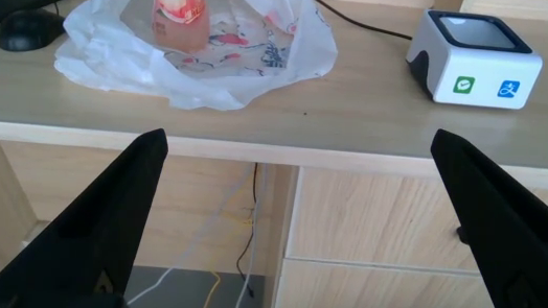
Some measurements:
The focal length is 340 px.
- Checking: how far is the spot at pixel (214, 193) from my camera right now (inches)?
= 39.7
- Please tell me the depth of the spot at pixel (213, 249) as seen from the camera. Use inches.
= 45.1
- depth from camera for the spot at pixel (362, 26)
Use inches.
= 22.3
- From this vantage point, how far off is the spot at pixel (219, 83) (inches)?
= 11.4
- Depth check: is the spot at pixel (12, 249) in front of the spot at pixel (401, 306) from the camera's point of view?
= nope
- Give me the range from the camera to the spot at pixel (403, 293). Use inches.
= 16.3
- I'm wondering how far the spot at pixel (213, 249) is from the spot at pixel (214, 193). Use inches.
= 9.6
